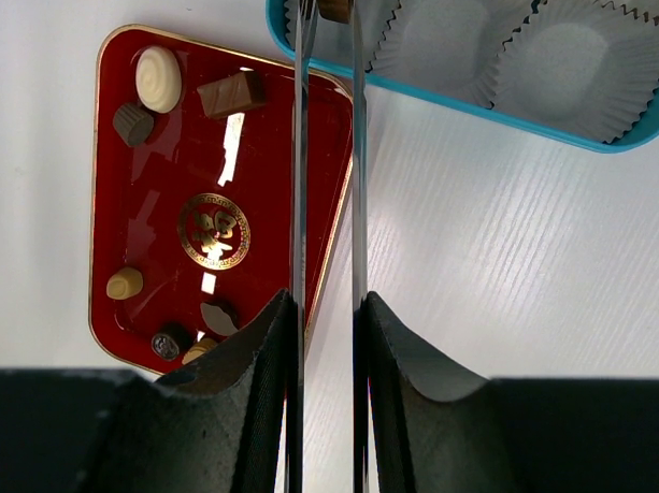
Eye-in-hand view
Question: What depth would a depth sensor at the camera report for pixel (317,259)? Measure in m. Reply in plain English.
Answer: 0.280 metres, roughly.

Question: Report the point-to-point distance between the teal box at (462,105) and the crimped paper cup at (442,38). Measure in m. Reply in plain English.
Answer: Straight line: 0.064 metres.

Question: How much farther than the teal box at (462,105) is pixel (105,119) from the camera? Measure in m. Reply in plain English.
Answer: Just about 0.081 metres.

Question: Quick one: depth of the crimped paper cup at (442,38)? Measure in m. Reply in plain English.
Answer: Its depth is about 0.227 metres.

